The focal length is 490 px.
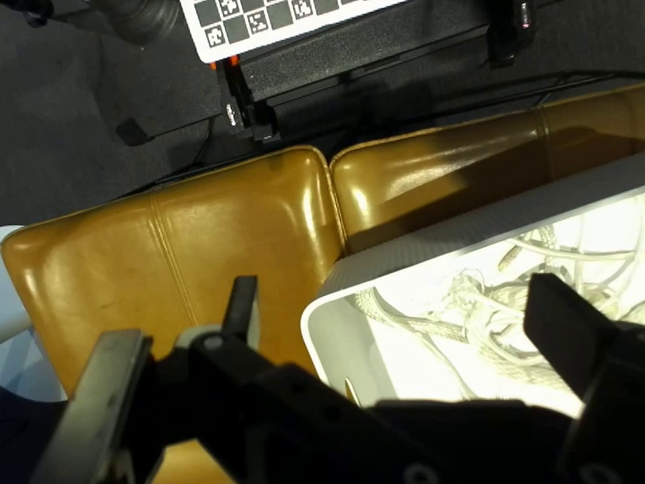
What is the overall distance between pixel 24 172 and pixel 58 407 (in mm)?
763

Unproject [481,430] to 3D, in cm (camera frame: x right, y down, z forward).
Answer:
(2.9, 3.4, 9.0)

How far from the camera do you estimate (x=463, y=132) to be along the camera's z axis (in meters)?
0.528

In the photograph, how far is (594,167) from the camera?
0.502 metres

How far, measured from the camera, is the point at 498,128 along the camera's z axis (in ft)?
1.709

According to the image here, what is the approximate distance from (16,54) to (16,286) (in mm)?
1055

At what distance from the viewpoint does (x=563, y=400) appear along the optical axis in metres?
0.548

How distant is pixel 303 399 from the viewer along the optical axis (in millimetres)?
88

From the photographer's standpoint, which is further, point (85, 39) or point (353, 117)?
point (353, 117)

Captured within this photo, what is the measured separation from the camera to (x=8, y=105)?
1.413 metres

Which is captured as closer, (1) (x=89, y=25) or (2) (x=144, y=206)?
(1) (x=89, y=25)

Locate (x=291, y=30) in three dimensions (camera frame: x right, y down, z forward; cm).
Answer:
(-2.7, -17.9, 41.8)

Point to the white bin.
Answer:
[482, 225]

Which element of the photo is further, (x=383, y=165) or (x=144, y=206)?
(x=144, y=206)

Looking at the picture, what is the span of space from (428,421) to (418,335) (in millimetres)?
470

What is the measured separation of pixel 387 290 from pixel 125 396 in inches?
18.29

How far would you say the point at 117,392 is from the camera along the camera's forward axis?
9.5cm

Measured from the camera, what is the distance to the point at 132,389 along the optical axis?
0.096 m
